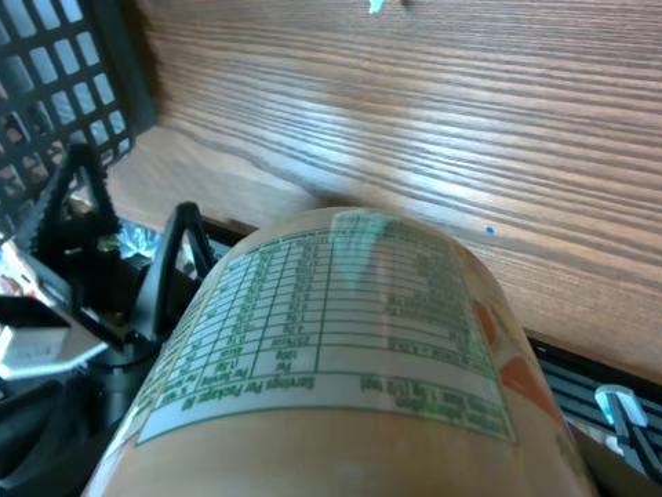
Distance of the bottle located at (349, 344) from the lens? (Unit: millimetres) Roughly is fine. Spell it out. sixty-four millimetres
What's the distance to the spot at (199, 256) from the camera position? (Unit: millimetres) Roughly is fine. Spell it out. two hundred eighty-three millimetres
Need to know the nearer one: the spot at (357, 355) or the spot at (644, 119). the spot at (357, 355)
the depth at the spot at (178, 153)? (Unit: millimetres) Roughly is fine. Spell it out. five hundred two millimetres
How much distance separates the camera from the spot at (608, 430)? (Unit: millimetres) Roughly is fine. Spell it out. three hundred forty-one millimetres
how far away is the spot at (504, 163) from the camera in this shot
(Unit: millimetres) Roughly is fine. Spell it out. two hundred ninety-four millimetres
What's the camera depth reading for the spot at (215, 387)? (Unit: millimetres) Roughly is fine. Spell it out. sixty-two millimetres
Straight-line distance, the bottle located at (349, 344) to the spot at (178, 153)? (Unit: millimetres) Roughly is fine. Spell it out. four hundred eighty-five millimetres
